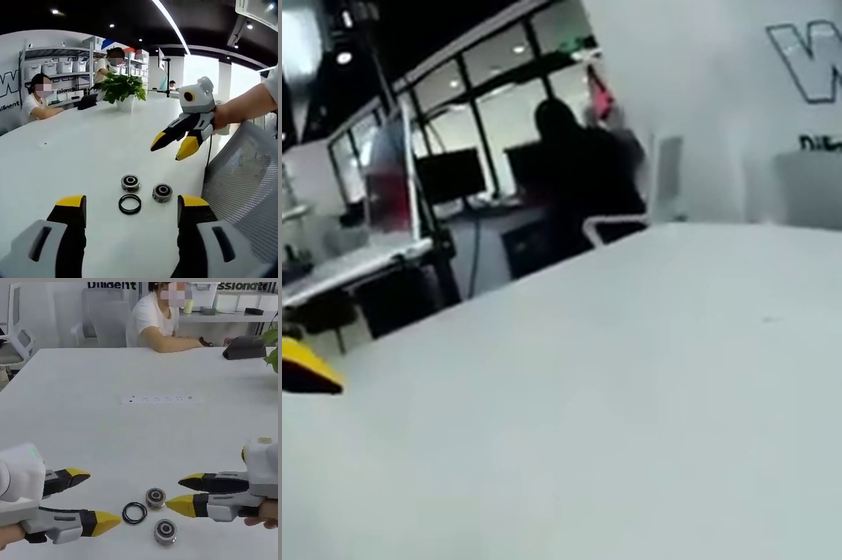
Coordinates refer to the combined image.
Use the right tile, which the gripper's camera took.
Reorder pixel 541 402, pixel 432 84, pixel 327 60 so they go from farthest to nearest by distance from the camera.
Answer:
1. pixel 432 84
2. pixel 327 60
3. pixel 541 402

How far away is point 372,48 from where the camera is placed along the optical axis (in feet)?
2.424

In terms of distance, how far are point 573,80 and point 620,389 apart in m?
3.251

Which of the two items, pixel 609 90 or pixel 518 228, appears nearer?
pixel 518 228

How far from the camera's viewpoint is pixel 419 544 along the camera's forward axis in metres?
0.236

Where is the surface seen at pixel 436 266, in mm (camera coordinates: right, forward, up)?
(-244, 868, 29)

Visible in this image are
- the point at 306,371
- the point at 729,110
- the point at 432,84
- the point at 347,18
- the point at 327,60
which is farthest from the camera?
the point at 432,84

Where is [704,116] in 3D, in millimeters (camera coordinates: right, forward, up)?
(799, 2235, 868)

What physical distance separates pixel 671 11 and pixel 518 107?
1.784 meters

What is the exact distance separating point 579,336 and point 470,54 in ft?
12.455

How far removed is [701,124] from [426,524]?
2.391m

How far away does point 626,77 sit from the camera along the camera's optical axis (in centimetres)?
237.6

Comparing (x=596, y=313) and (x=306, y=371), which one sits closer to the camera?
(x=306, y=371)

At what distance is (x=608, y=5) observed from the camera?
230.5 cm

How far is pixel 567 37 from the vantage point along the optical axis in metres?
3.111

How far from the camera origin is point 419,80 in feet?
13.040

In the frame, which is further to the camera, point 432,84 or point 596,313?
point 432,84

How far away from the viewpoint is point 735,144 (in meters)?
2.197

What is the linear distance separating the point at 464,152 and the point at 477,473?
8.483ft

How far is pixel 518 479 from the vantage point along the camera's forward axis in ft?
0.973

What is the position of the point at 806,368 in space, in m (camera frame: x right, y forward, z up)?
(0.245, 0.392, -0.070)

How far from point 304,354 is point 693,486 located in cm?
25.9

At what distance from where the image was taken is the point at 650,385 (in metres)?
0.407
